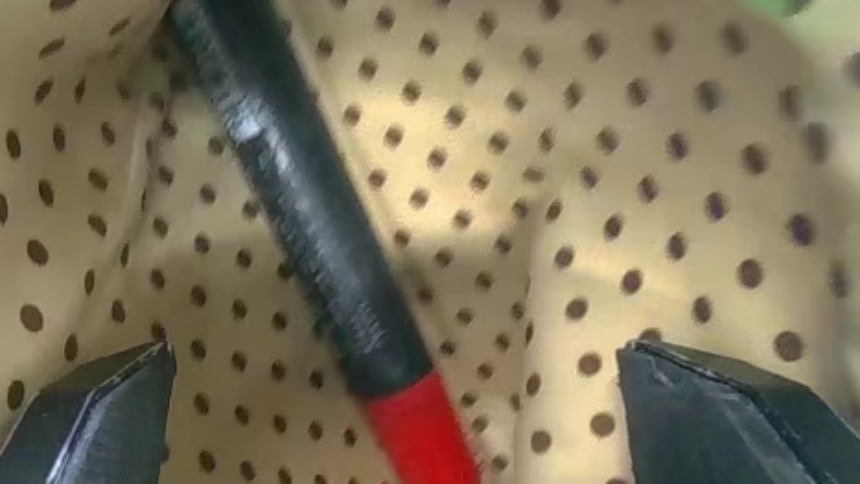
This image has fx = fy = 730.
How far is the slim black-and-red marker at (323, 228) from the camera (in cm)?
13.3
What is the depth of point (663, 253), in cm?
11.2
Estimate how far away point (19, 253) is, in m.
0.088
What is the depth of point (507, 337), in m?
0.141
